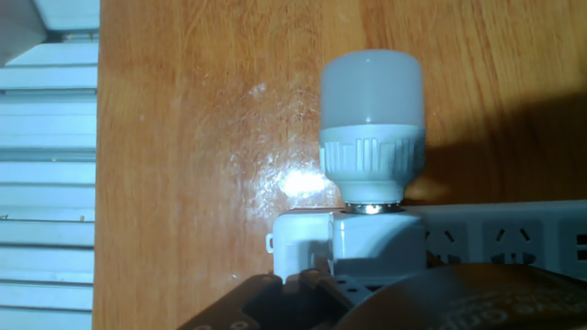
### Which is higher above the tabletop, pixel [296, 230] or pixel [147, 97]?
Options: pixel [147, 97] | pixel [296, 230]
pixel [296, 230]

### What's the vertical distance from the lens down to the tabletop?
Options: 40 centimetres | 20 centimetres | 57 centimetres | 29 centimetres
29 centimetres

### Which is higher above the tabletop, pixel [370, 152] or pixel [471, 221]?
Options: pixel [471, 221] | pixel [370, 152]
pixel [370, 152]

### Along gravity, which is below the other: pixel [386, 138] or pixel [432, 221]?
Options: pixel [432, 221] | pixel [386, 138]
pixel [432, 221]

